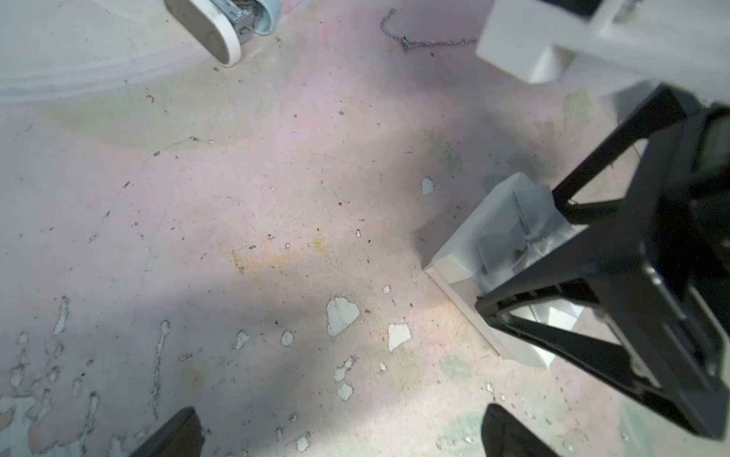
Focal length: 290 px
I'm trying to tell which is farther from the camera, the point at 539,27 or the point at 419,419.
the point at 419,419
Say the depth of the point at 546,394. Measure in mm. No need to be exact.
about 182 millimetres
How far into the scene is the point at 234,380, counting from the camera? Measure in mm. No need to be exact.
about 133 millimetres
